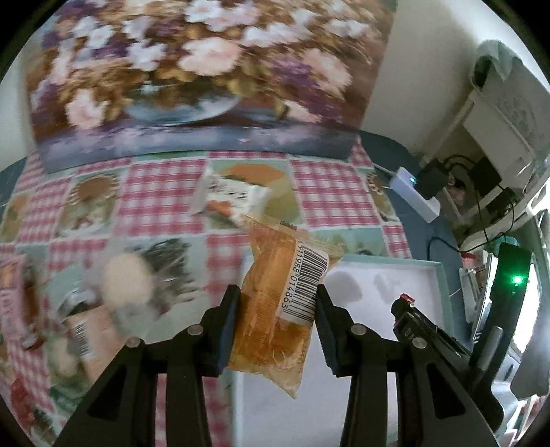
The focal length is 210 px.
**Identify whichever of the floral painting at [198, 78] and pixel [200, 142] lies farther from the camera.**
pixel [200, 142]

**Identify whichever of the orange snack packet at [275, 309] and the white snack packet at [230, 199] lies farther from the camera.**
white snack packet

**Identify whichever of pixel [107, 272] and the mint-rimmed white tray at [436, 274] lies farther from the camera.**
mint-rimmed white tray at [436, 274]

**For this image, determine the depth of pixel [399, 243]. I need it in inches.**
11.1

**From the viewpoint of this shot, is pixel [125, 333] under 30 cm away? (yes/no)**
yes

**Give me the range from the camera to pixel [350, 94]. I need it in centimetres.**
24.9

